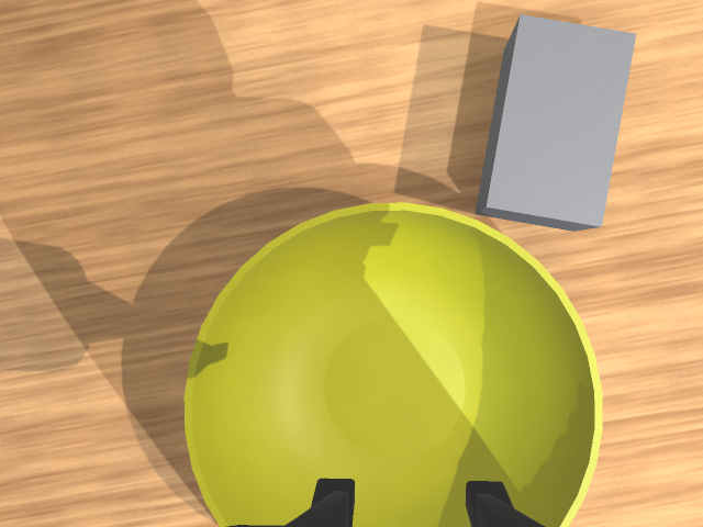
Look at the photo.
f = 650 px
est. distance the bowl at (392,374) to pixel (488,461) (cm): 5.7
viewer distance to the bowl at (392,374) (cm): 29.7
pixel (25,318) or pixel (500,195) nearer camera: pixel (500,195)
